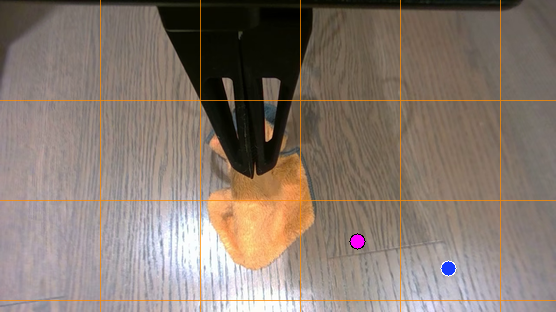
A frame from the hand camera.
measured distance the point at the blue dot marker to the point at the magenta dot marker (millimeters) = 95
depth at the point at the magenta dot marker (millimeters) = 283
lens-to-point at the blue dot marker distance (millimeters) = 278
